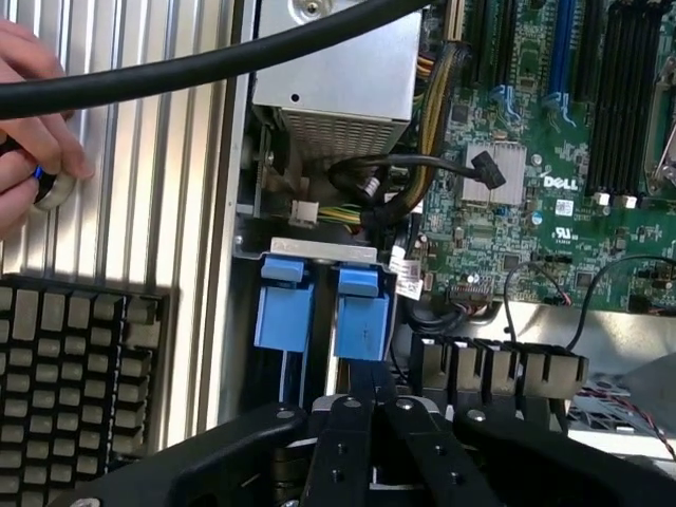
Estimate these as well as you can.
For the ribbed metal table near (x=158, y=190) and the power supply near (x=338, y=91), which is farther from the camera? Looks like the ribbed metal table.
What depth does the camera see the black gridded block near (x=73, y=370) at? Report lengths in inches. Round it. The black gridded block near (x=73, y=370) sits about 12 inches away.
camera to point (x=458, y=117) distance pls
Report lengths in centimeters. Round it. The depth is 31 centimeters.
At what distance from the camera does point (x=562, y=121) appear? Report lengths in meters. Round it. Its depth is about 0.31 meters.
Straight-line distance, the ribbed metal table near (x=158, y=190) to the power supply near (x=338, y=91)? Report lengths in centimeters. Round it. Roughly 22 centimeters in a straight line.
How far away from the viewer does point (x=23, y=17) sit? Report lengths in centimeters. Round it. That's 32 centimeters.
